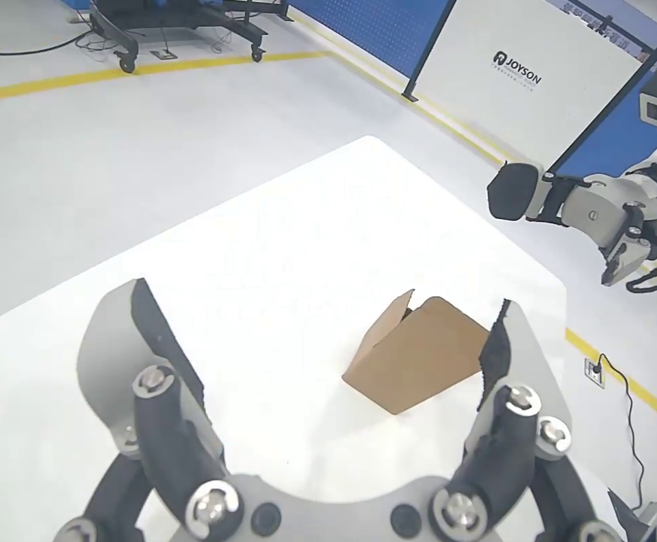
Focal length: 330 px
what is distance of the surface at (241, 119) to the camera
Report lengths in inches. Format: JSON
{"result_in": 72.9}
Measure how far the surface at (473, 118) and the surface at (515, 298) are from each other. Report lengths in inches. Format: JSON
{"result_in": 111.9}
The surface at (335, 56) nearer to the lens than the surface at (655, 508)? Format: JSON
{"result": false}
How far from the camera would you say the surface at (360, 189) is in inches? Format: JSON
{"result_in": 25.4}
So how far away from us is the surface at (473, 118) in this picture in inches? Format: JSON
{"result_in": 114.4}
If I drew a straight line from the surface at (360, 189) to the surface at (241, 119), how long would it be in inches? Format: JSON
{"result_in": 58.5}
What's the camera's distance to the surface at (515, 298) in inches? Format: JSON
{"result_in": 24.4}
